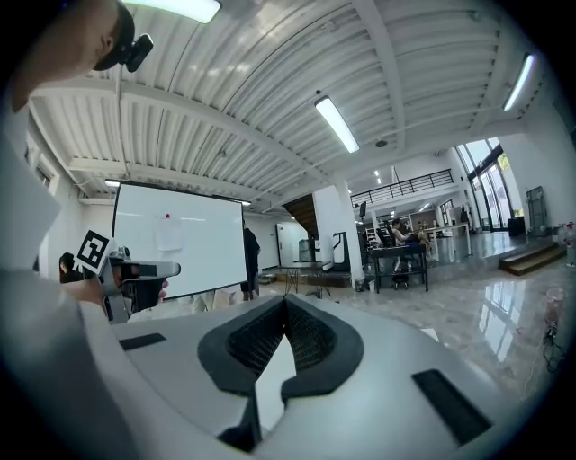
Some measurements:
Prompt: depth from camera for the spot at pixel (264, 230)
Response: roughly 540.6cm

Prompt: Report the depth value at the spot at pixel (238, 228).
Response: roughly 148.7cm

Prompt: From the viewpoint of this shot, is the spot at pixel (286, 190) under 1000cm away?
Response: yep

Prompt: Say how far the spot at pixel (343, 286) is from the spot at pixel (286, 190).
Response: roughly 324.5cm

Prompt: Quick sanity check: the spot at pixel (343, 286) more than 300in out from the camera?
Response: nope

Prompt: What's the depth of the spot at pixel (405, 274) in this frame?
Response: roughly 199.2cm

